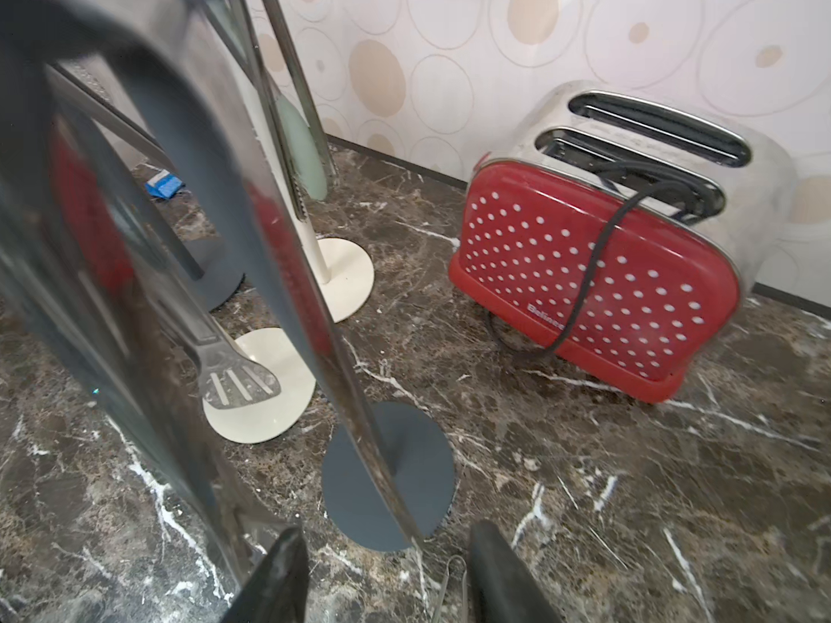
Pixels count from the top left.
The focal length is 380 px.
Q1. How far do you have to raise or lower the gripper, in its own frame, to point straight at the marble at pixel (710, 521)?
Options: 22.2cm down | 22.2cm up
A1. 22.2cm down

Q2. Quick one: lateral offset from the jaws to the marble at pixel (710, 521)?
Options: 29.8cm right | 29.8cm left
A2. 29.8cm right

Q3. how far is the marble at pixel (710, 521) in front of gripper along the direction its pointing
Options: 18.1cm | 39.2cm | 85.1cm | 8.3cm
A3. 18.1cm

